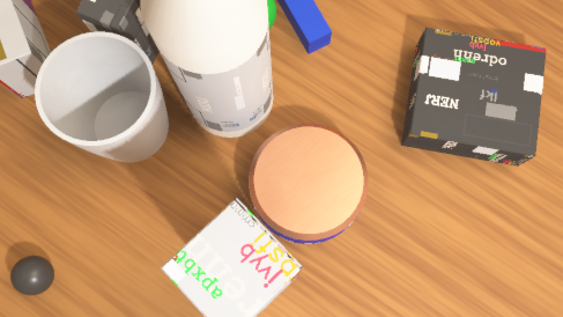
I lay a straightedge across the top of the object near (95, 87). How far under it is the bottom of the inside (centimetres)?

7.2 centimeters

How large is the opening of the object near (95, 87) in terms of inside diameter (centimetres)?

7.1 centimeters

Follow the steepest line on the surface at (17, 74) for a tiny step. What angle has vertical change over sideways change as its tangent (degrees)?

90°

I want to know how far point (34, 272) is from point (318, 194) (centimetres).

20.4 centimeters

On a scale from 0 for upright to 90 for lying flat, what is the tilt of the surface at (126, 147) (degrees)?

5°

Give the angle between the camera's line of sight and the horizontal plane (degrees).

75°

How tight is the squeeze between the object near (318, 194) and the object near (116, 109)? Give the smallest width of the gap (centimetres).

6.9 centimeters

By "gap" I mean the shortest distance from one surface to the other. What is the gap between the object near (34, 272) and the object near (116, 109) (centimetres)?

8.3 centimeters

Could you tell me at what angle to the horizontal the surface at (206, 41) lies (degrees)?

63°

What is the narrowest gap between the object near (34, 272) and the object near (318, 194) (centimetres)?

15.1 centimeters

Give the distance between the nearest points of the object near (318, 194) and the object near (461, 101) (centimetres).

3.9 centimeters

